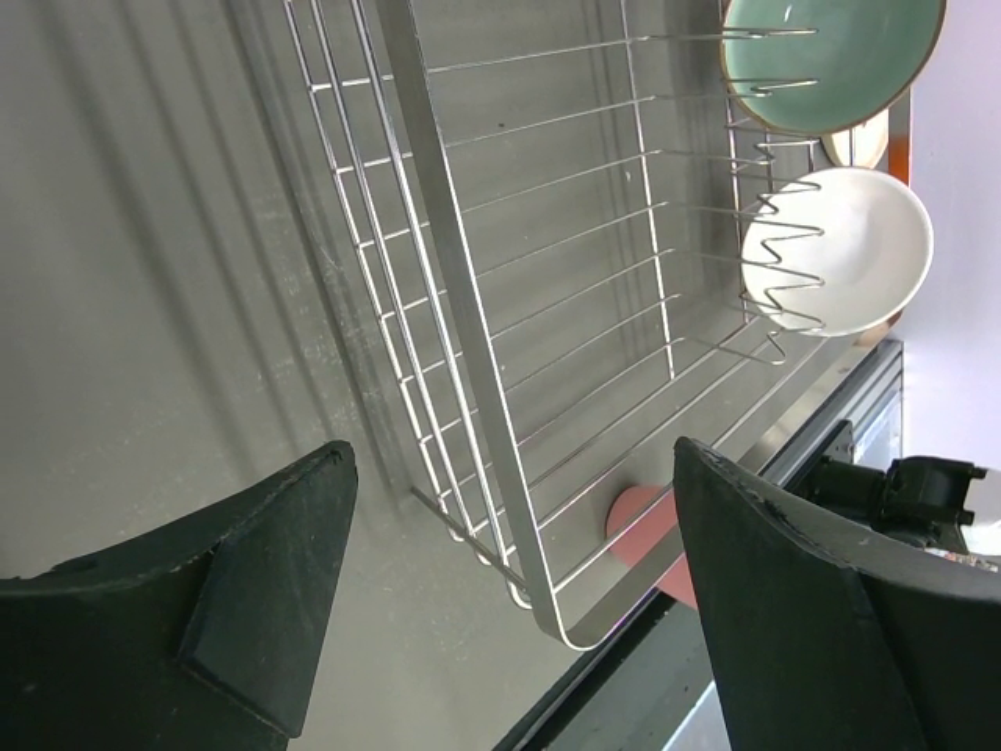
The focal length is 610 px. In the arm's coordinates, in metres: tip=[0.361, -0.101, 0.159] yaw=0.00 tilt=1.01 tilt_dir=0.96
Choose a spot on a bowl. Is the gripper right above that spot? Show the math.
Bowl: at (870, 47)
Spot straight below the gripper: (286, 397)
Offset right in the picture ≈ 0.326 m
Offset up in the picture ≈ 0.196 m
Picture right, in the arm's axes = (cos(yaw), sin(yaw)) = (cos(0.00), sin(0.00)) = (1.000, 0.000)
Picture up, in the arm's axes = (-sin(yaw), cos(yaw)) = (0.000, 1.000)
Move = offset right × picture right + offset up × picture up = 0.326 × (1.000, 0.000) + 0.196 × (0.000, 1.000) = (0.326, 0.196) m
New position = tip + move = (0.361, -0.101) + (0.326, 0.196) = (0.687, 0.095) m
Length of the move = √(0.326² + 0.196²) = 0.380 m
Lined up (within 0.02 m)? 0.380 ≥ 0.02, so no
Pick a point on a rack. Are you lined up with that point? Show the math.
Rack: at (537, 384)
Spot straight below the gripper: (286, 397)
Offset right in the picture ≈ 0.150 m
Offset up in the picture ≈ -0.006 m, after correcting for the viewing angle (in raw pixels, the point is above the landing spot)
Picture right, in the arm's axes = (cos(yaw), sin(yaw)) = (cos(0.00), sin(0.00)) = (1.000, 0.000)
Picture up, in the arm's axes = (-sin(yaw), cos(yaw)) = (0.000, 1.000)
Move = offset right × picture right + offset up × picture up = 0.150 × (1.000, 0.000) + (-0.006) × (0.000, 1.000) = (0.150, -0.006) m
New position = tip + move = (0.361, -0.101) + (0.150, -0.006) = (0.511, -0.107) m
Length of the move = √(0.150² + (-0.006)²) = 0.150 m
Lined up (within 0.02 m)? 0.150 ≥ 0.02, so no
